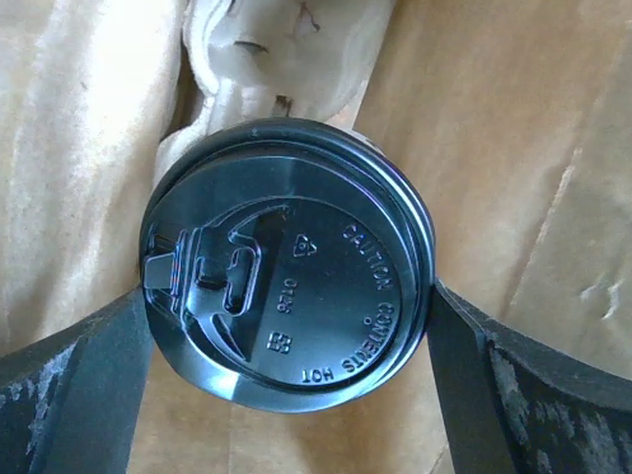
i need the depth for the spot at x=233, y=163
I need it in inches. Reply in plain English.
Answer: The spot at x=233, y=163 lies at roughly 4.8 inches from the camera.
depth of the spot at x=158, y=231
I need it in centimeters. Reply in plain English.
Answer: The spot at x=158, y=231 has a depth from the camera of 13.0 centimeters.
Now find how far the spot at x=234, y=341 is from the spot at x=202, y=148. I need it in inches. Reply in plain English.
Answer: The straight-line distance between the spot at x=202, y=148 and the spot at x=234, y=341 is 2.0 inches.
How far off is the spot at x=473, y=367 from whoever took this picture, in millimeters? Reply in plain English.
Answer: The z-distance from the camera to the spot at x=473, y=367 is 84 millimeters.
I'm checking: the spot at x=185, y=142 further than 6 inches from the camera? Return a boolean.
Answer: True
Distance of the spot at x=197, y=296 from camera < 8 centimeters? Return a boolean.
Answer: False
